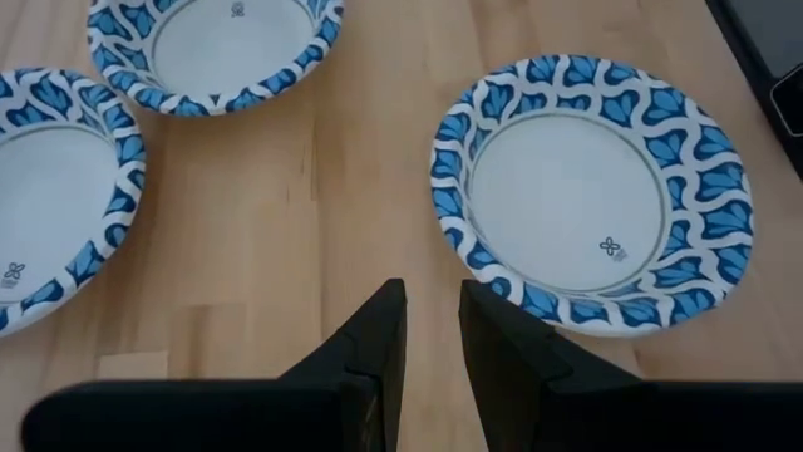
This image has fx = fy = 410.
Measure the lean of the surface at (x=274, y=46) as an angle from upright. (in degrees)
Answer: 84
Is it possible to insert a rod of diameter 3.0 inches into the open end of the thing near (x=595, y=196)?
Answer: Yes.
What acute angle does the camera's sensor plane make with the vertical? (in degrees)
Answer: 67
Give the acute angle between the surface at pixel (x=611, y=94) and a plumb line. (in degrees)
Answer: 27
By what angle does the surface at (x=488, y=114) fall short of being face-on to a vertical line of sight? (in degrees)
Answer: 62
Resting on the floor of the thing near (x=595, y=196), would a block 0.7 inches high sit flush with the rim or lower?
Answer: Yes.
